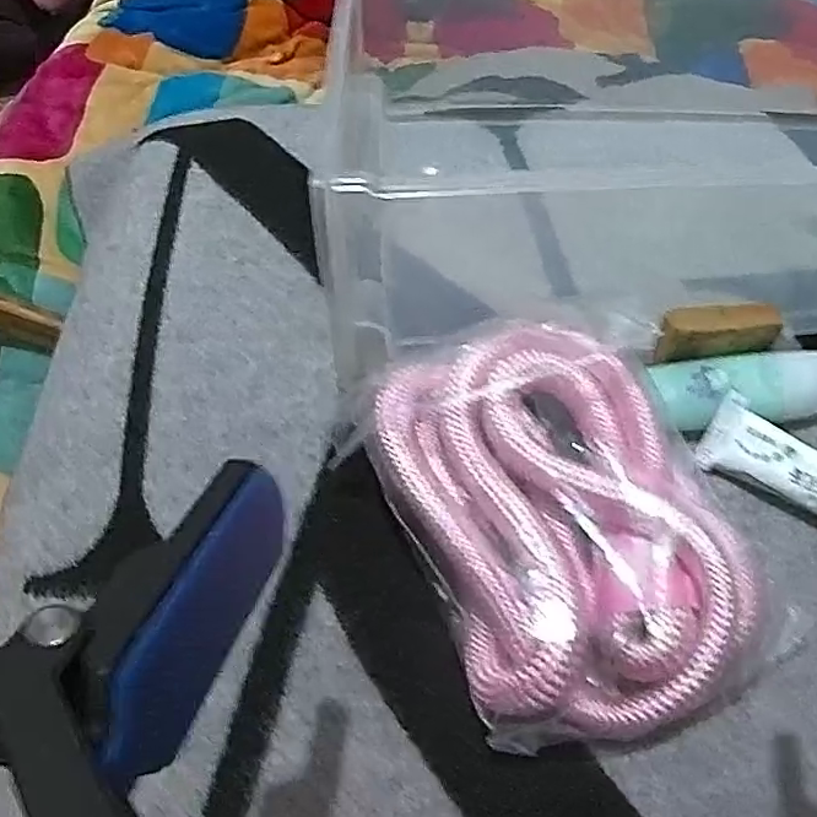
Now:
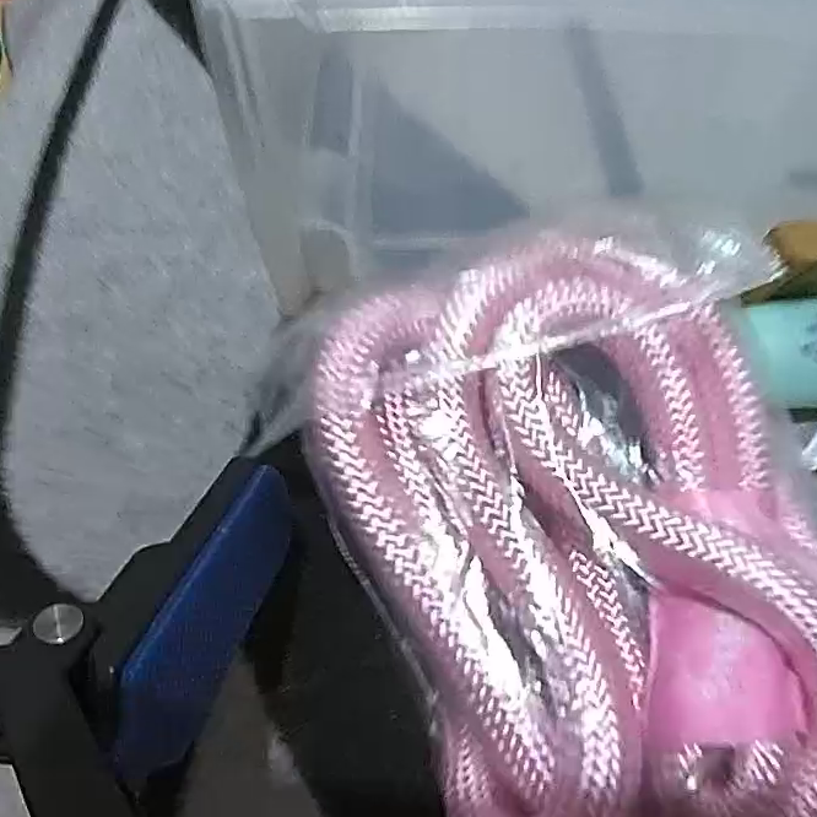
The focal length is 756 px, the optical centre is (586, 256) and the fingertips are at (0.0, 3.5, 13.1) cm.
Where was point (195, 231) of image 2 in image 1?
[272, 336]
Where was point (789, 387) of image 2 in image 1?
[680, 416]
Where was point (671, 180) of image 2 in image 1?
[598, 285]
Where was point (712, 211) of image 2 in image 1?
[619, 301]
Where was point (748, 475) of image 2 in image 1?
[651, 461]
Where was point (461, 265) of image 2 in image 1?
[459, 343]
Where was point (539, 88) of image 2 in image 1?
[502, 233]
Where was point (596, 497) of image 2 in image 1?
[553, 472]
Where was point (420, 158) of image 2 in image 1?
[423, 282]
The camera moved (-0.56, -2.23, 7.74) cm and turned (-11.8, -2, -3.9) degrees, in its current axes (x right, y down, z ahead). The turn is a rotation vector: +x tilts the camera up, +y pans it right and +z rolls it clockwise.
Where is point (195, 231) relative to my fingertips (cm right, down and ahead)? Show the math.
In image 1: (272, 336)
Lens distortion: too large to triangulate
Estimated depth: about 15.1 cm
Right of the camera: about -8.6 cm
Down from the camera: about -0.6 cm
Offset = (right, down, depth) - fingertips = (-8.6, -0.6, 15.1) - (0.0, 3.5, 13.1) = (-8.6, -4.1, 2.0) cm
If I closed now, would that point be between the fingertips? no
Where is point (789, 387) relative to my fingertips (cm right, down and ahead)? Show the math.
In image 1: (680, 416)
Lens distortion: small
With the camera's turn undone = (680, 416) rotated by (11.8, 2, 3.9) degrees = (699, 265)
Parallax in y = 265 - 387 = -122 px
Pixels from centre = 265 - 256 = 9 px
Depth = (focal length * move down - pixels from centre * move ahead) / parallax = (756 * (-2.23) - 9 * 7.74) / (-122) = (-1685.88 - 69.66) / (-122) = -1755.54 / (-122) = 14.4 cm
Right of the camera: about 4.0 cm
Down from the camera: about 2.6 cm
Offset = (right, down, depth) - fingertips = (4.0, 2.6, 14.4) - (0.0, 3.5, 13.1) = (4.0, -0.9, 1.3) cm
If I closed now, would that point be between the fingertips? maybe
